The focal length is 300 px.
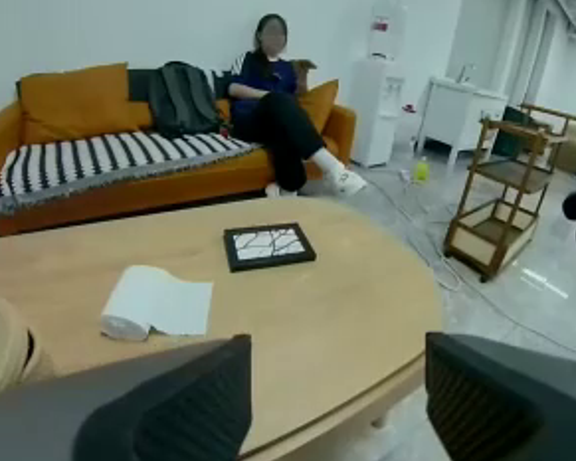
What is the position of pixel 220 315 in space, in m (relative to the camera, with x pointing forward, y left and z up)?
(0.428, 0.097, -0.122)

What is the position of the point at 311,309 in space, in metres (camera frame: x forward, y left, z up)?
(0.449, -0.034, -0.120)

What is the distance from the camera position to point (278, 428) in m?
0.299

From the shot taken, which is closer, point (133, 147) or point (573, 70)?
point (133, 147)

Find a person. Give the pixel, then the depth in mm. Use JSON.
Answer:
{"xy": [278, 109], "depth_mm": 1150}

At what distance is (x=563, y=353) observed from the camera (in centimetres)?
81.3

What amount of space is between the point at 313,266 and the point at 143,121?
125.9cm

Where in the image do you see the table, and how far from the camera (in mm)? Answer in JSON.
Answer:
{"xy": [299, 317], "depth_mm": 435}

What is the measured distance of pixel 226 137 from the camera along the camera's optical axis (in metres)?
1.402

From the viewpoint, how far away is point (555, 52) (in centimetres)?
323.3

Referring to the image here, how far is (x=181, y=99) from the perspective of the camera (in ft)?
4.560

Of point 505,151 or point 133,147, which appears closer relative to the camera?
point 133,147

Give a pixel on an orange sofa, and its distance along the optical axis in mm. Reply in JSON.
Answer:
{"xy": [78, 101], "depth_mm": 1179}

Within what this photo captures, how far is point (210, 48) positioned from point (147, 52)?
0.358m

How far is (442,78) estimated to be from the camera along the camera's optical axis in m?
2.525

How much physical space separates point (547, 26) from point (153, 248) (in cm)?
611.4

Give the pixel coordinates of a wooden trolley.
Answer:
(497, 198)

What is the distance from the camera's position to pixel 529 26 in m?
2.979

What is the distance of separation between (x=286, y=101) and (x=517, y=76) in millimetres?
4540

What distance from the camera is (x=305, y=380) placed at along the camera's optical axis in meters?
0.350

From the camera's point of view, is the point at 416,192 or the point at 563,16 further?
the point at 563,16
